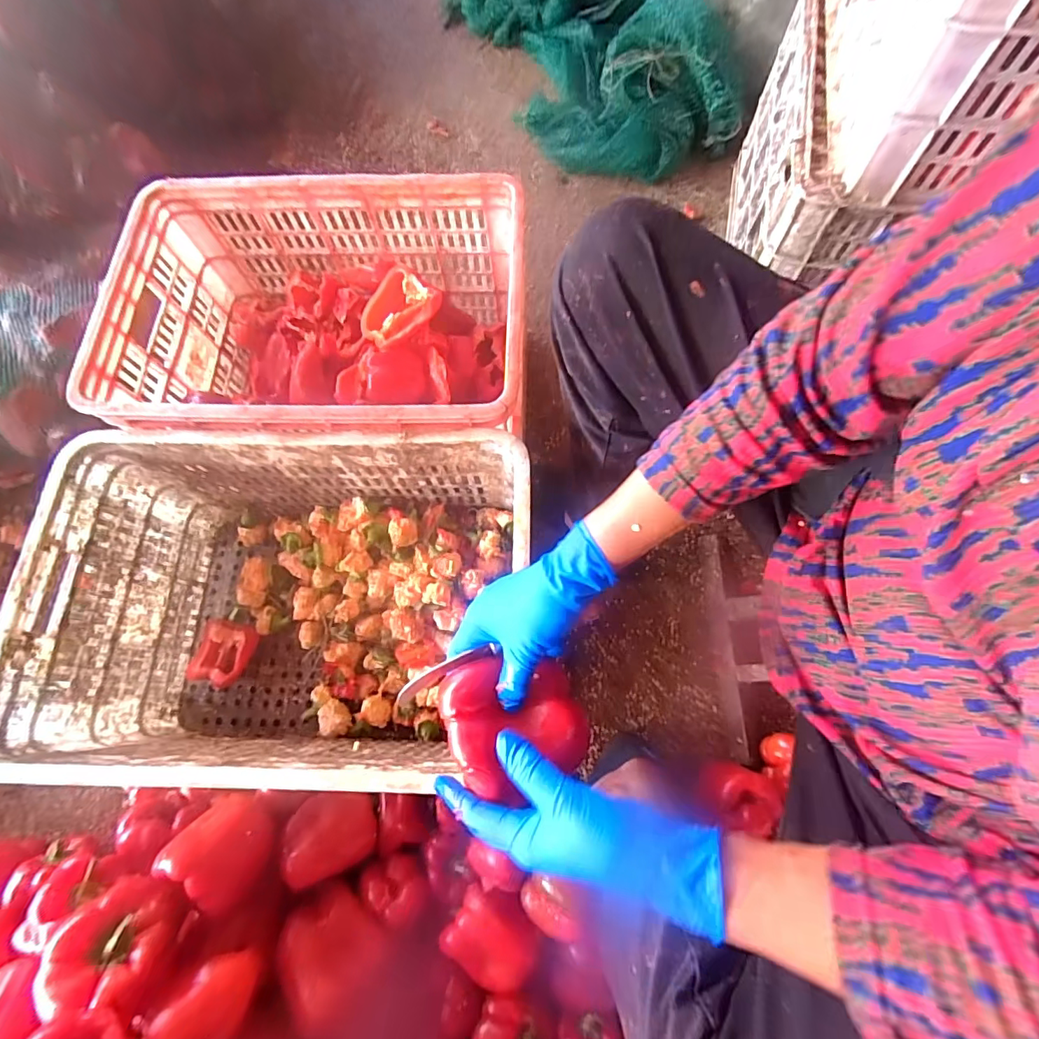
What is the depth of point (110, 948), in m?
0.425
